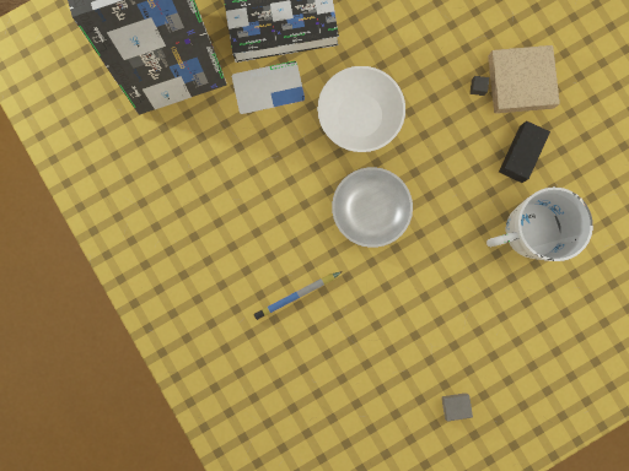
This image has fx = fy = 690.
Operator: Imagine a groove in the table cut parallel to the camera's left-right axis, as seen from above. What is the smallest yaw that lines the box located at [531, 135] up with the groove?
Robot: 65 deg
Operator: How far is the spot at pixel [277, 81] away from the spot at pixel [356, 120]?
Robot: 5 inches
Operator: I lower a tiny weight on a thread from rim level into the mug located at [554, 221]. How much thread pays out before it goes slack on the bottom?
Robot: 3 inches
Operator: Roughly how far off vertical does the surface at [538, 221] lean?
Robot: 90 deg
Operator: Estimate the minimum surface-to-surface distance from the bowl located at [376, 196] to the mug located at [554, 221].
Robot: 4 inches
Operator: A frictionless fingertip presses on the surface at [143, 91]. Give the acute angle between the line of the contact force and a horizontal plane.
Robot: 14 deg
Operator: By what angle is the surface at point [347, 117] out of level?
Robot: 0 deg
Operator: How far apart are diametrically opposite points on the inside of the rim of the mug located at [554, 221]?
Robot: 3 inches
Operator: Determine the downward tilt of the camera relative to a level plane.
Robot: 85 deg
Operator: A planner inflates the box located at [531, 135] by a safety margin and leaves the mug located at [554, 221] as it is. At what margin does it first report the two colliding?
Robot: 1 inch
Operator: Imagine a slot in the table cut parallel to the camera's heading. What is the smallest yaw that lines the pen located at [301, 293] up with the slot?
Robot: 63 deg
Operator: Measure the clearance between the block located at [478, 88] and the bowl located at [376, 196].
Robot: 6 inches
